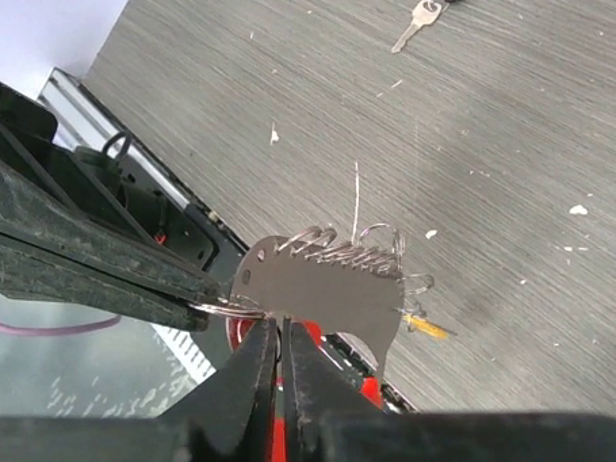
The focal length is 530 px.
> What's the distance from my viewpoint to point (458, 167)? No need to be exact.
approximately 43 centimetres
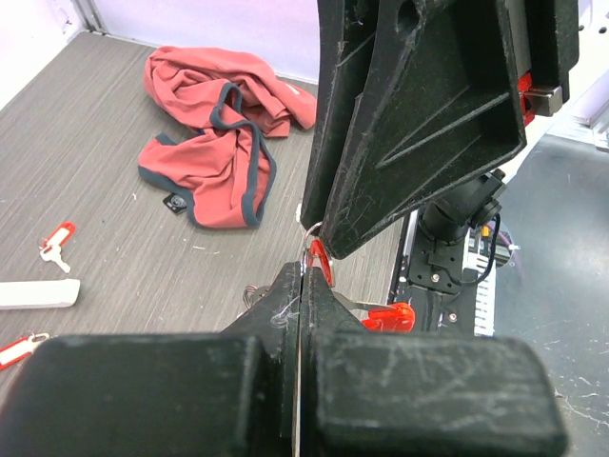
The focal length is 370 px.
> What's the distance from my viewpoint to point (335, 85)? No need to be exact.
approximately 13 centimetres
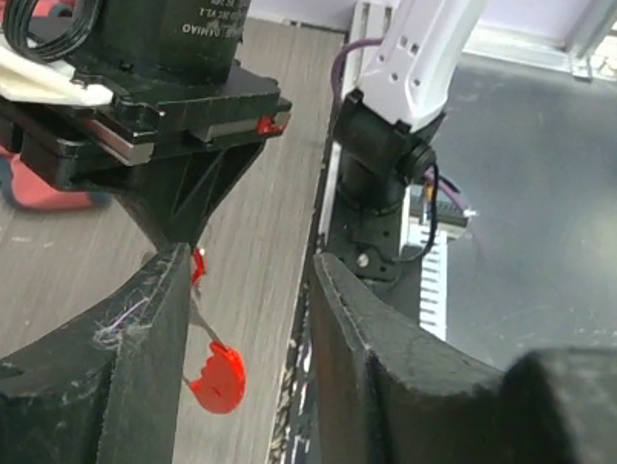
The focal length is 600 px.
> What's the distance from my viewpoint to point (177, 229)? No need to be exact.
approximately 26 centimetres
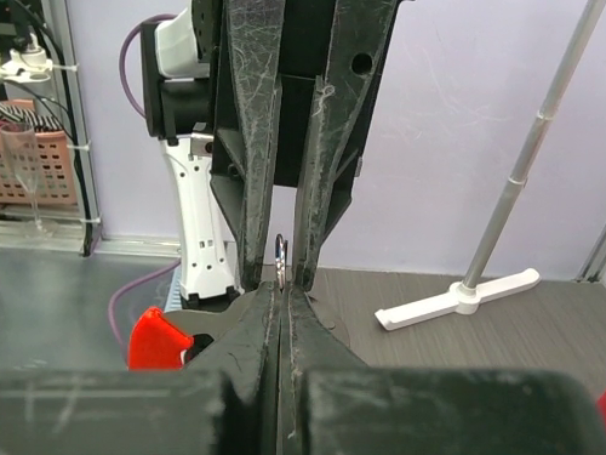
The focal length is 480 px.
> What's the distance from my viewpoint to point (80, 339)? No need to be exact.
approximately 70 centimetres
